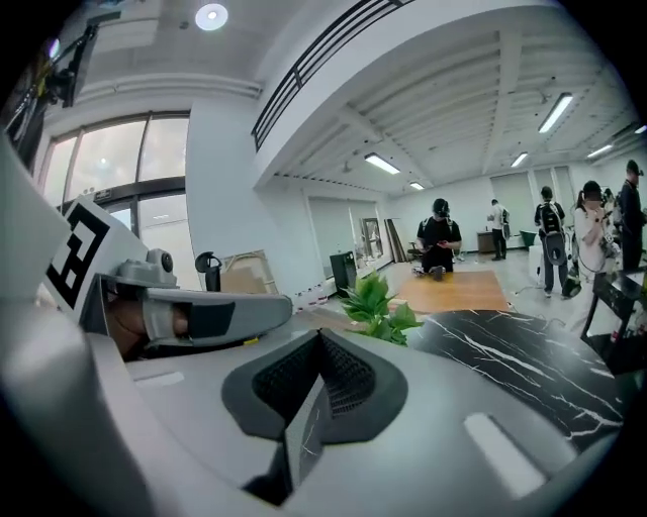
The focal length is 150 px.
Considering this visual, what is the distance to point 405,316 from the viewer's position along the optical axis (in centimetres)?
29.6

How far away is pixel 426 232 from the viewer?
5.543 feet

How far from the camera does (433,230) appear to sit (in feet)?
5.274

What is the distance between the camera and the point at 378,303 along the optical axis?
0.354m

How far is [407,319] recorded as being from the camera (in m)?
0.295
